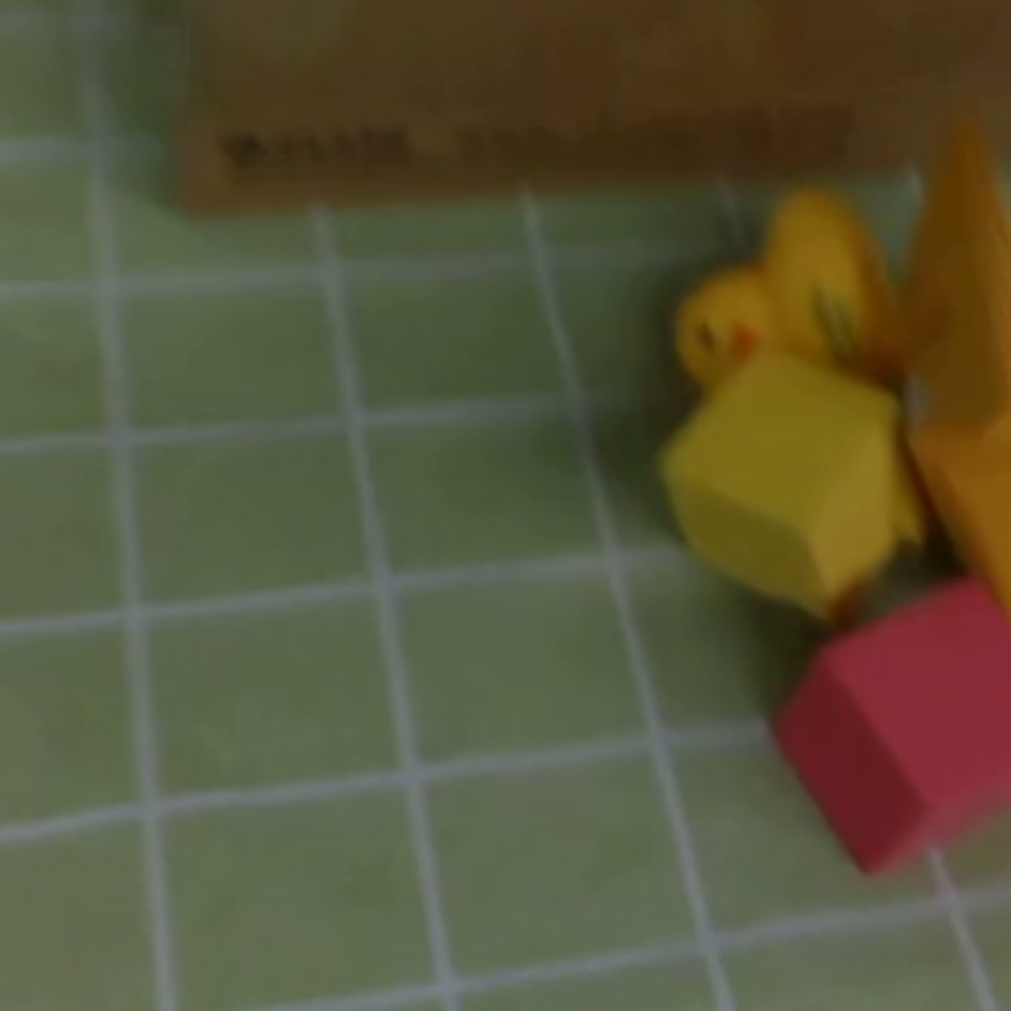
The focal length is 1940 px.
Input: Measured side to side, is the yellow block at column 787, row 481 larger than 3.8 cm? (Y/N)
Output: Y
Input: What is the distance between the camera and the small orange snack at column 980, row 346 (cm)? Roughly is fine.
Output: 38 cm
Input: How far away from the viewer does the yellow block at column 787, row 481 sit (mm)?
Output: 380 mm
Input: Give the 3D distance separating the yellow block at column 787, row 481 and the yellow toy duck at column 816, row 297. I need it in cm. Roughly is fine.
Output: 5 cm
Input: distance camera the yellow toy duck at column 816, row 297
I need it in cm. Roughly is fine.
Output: 42 cm
